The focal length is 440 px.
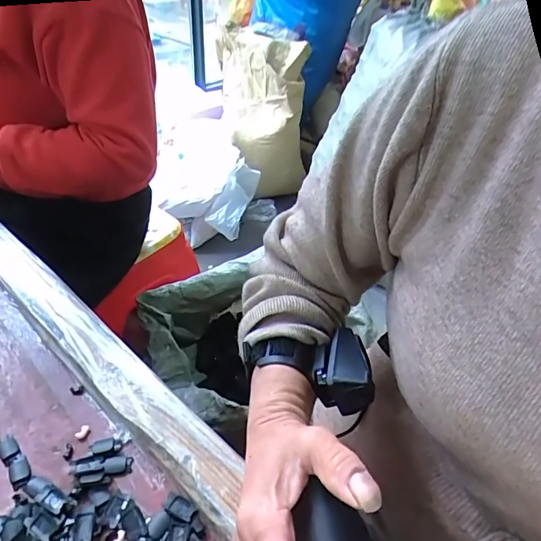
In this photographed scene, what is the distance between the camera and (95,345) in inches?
16.01

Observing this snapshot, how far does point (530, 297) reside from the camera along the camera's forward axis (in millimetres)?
210

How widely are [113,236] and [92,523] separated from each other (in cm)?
56.8

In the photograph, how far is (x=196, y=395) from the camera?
68.6 cm

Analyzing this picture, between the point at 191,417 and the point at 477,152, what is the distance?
0.274m

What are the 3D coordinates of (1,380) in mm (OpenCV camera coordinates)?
(-240, 98, 396)

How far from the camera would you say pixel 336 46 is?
5.613 feet

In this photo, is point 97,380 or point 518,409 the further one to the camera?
point 97,380

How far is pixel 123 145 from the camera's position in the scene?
21.73 inches

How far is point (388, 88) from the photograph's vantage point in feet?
0.882

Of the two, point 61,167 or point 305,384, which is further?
point 61,167

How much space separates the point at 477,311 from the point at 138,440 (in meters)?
0.268

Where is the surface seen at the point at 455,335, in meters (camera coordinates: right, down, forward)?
(0.099, 0.035, 0.236)

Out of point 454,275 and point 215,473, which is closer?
point 454,275

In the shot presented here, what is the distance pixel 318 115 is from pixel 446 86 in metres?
1.776

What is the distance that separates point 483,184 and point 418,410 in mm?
136

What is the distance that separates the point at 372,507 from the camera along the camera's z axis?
19.0 cm

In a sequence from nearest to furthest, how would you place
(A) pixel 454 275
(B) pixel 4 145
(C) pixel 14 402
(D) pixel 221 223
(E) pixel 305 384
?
(A) pixel 454 275, (E) pixel 305 384, (C) pixel 14 402, (B) pixel 4 145, (D) pixel 221 223

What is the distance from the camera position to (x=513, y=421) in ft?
0.708

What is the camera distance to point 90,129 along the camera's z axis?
1.821 ft

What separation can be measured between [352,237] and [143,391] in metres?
0.213

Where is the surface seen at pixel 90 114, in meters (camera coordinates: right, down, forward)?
(-0.224, -0.194, 0.551)

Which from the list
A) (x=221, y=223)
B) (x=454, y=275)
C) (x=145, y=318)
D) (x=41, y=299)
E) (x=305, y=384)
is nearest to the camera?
(x=454, y=275)
